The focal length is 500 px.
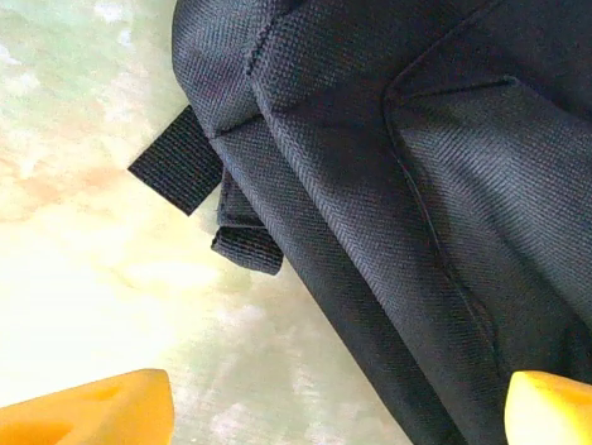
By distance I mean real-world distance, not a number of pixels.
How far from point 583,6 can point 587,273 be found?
0.273ft

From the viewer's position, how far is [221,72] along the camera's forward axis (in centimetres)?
12.1

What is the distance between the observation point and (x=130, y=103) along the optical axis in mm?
164

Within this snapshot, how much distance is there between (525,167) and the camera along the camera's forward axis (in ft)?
0.416

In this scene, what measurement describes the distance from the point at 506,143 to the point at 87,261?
13.3 cm

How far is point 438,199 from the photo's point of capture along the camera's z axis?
0.141m

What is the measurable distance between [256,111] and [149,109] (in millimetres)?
56

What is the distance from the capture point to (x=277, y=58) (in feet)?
0.364

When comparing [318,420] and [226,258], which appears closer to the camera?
[226,258]

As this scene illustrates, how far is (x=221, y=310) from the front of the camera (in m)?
0.187

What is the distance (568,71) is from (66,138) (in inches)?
6.23

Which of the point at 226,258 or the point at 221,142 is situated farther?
the point at 226,258

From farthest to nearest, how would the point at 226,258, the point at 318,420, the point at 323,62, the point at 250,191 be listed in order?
the point at 318,420 → the point at 226,258 → the point at 250,191 → the point at 323,62

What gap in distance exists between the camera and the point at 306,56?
113 millimetres

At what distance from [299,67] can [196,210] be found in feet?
0.263

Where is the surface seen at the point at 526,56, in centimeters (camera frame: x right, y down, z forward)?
(7.0, -5.0, 14.3)

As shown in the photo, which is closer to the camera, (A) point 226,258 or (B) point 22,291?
(B) point 22,291

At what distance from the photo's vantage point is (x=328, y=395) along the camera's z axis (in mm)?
212

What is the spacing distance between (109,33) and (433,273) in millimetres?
126

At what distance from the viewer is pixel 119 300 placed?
171mm

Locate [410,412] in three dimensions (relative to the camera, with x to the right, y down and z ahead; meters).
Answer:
(0.046, 0.075, 0.196)

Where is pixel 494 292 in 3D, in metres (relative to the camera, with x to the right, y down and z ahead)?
(0.064, 0.023, 0.156)

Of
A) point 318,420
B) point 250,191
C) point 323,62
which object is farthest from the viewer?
point 318,420
